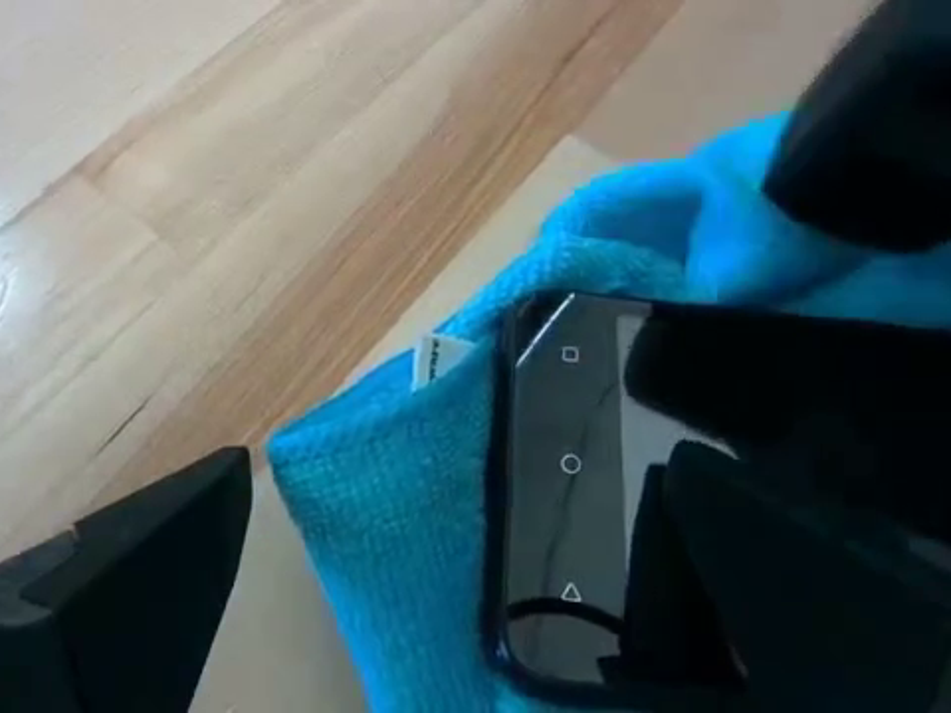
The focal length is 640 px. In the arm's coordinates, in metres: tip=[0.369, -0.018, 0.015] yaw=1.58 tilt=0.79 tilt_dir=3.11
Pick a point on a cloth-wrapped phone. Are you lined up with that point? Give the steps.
Cloth-wrapped phone: pixel (569, 496)
Where the gripper would land if lowered vertically: (458, 488)
Error right in the image: about 0.020 m
Error up in the image: about -0.002 m
Image right, in the arm's axes = (cos(yaw), sin(yaw)) = (cos(1.58), sin(1.58)) = (-0.009, 1.000)
Image up, in the arm's axes = (-sin(yaw), cos(yaw)) = (-1.000, -0.009)
Move = error right * image right + error up * image up = 0.020 * (-0.009, 1.000) + (-0.002) * (-1.000, -0.009) = (0.002, 0.020) m
Goal = tip + move = (0.369, -0.018) + (0.002, 0.020) = (0.371, 0.002) m
Length of the move = sqrt(0.002^2 + 0.020^2) = 0.02010 m
Lined up (within 0.02 m)? 0.02010 >= 0.02, so no
